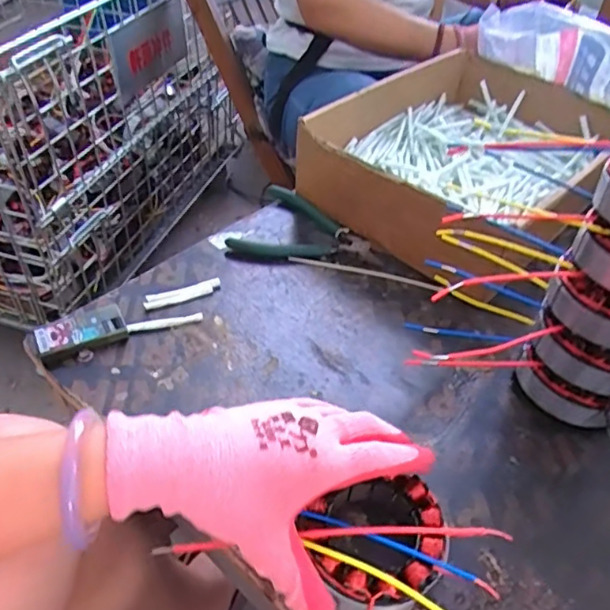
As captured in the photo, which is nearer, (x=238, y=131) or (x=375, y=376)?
(x=375, y=376)

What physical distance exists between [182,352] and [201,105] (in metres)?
0.988

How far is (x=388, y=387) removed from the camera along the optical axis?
0.453 metres

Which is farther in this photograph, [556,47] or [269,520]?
[556,47]

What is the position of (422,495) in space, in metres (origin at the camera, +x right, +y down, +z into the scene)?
(0.072, 0.116, 0.350)

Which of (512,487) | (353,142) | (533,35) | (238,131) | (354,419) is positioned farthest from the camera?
(238,131)

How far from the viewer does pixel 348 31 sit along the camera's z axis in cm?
93.7

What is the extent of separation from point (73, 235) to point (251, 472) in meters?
0.786

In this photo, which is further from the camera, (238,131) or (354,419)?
(238,131)

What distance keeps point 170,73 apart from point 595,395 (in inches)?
41.92

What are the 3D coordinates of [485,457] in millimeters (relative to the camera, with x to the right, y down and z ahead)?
(130, 110, 413)

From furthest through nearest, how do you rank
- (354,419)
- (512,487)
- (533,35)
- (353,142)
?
(533,35) > (353,142) > (512,487) > (354,419)

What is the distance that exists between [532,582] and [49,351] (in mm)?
373

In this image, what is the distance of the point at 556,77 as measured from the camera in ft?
2.421

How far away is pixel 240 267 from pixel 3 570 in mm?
310

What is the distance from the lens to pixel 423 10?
3.253 feet

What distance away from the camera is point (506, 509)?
386mm

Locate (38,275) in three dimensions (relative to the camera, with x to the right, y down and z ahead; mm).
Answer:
(-480, -53, 1029)

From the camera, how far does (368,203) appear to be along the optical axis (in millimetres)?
552

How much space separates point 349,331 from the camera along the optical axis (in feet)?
1.608

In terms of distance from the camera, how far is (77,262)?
1038 mm

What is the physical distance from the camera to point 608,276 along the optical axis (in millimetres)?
362

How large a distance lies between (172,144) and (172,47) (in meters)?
0.201
